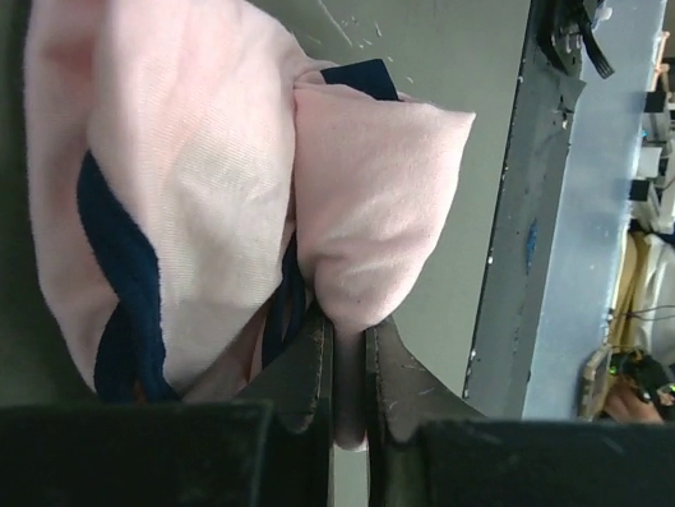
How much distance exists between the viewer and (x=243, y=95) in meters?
0.093

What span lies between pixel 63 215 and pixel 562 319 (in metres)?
0.437

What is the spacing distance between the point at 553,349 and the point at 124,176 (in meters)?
0.425

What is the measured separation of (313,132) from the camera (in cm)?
11.2

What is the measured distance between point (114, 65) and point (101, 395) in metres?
0.053

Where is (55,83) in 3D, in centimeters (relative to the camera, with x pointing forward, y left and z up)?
(8.0, 4.5, 2.7)

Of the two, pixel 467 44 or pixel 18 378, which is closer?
pixel 18 378

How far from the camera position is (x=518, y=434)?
0.032 m

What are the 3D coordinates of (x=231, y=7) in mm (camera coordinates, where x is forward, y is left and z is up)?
(88, 19, 44)

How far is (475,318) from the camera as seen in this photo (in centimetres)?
27.4

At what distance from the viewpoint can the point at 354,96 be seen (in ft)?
0.377

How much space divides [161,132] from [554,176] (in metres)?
0.326

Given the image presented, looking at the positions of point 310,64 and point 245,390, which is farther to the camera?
point 310,64

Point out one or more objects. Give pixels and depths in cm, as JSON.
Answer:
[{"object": "bench", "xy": [444, 23], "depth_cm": 19.4}, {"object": "underwear", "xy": [227, 164], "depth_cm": 9.2}]

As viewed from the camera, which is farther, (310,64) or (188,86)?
(310,64)

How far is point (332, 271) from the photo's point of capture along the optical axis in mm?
117

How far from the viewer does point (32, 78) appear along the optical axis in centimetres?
7.9

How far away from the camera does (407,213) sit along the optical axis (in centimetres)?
11.5
